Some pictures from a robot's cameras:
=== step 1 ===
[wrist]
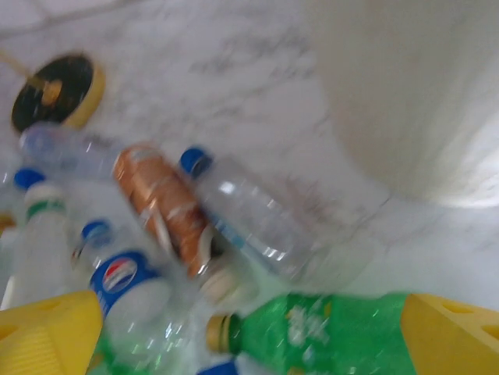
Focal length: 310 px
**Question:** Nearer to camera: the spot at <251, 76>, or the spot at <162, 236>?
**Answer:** The spot at <162, 236>.

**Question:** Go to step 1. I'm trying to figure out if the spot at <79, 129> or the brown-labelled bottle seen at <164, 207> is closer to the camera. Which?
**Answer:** The brown-labelled bottle seen at <164, 207>.

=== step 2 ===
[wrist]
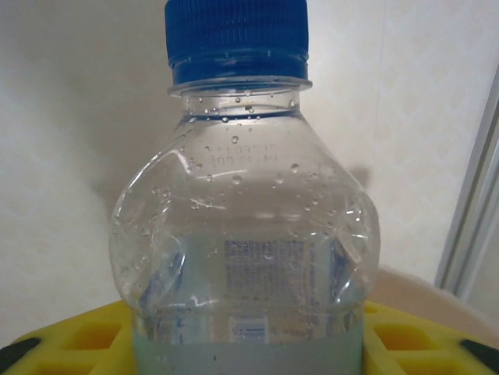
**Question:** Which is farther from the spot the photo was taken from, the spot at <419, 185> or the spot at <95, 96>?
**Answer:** The spot at <419, 185>.

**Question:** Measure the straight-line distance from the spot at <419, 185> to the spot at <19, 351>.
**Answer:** 490 mm.

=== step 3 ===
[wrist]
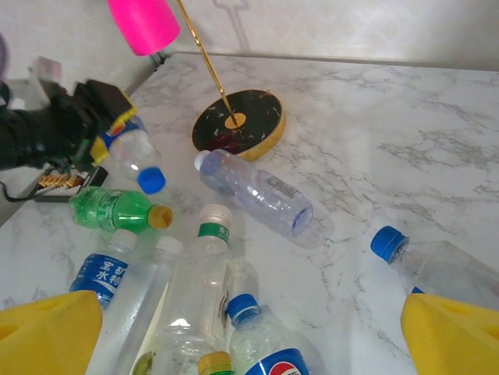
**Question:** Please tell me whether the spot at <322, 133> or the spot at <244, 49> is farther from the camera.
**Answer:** The spot at <244, 49>.

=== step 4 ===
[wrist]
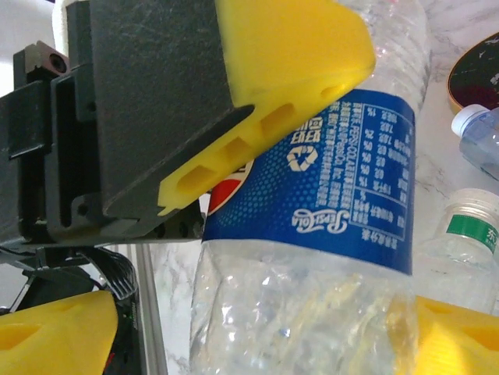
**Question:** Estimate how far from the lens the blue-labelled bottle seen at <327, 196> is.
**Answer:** 71 mm.

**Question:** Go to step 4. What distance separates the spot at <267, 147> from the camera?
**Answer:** 70 mm.

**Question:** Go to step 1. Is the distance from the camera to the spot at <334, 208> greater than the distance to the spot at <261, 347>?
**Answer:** Yes.

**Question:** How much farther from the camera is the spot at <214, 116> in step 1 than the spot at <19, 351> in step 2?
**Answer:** 298 mm.

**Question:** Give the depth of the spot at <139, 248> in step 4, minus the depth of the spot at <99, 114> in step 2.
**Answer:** 170 mm.

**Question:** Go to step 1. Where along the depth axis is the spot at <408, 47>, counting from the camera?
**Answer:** 115 mm.

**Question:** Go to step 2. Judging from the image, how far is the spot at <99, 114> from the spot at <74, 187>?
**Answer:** 106 mm.

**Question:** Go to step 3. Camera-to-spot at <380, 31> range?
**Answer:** 459 mm.

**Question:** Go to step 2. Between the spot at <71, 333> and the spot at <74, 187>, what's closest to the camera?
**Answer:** The spot at <71, 333>.

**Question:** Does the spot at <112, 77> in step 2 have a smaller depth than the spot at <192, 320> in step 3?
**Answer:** No.

